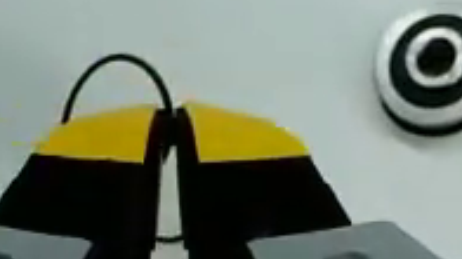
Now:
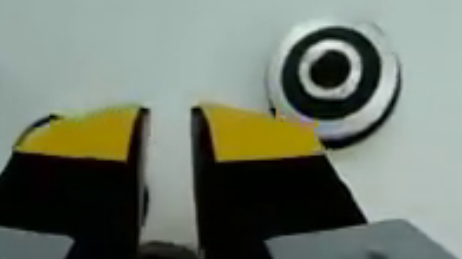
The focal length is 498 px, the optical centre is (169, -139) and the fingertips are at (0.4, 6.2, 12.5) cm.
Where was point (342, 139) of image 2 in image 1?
[452, 125]
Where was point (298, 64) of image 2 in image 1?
[404, 56]
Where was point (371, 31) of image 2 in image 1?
out of view
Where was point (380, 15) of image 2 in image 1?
out of view
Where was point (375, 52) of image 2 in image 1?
out of view
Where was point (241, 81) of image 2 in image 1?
[347, 82]
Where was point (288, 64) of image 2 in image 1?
[395, 57]
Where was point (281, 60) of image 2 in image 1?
[387, 54]
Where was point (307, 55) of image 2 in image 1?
[412, 46]
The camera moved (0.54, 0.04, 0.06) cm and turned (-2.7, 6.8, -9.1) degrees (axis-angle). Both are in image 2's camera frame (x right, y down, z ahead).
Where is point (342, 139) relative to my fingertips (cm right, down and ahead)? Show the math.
Same point in image 1: (452, 125)
Lens distortion: too large to triangulate
Depth ≈ 12.5 cm
Right of the camera ≈ 5.2 cm
Down from the camera ≈ 8.3 cm
Offset = (right, down, depth) - fingertips = (5.2, 8.3, 12.5) - (0.4, 6.2, 12.5) = (4.8, 2.1, 0.0) cm
Between the fingers? no
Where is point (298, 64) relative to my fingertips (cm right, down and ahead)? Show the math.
Same point in image 1: (404, 56)
Lens distortion: too large to triangulate
Depth ≈ 14.0 cm
Right of the camera ≈ 4.0 cm
Down from the camera ≈ 6.2 cm
Offset = (right, down, depth) - fingertips = (4.0, 6.2, 14.0) - (0.4, 6.2, 12.5) = (3.6, 0.0, 1.5) cm
Between the fingers? maybe
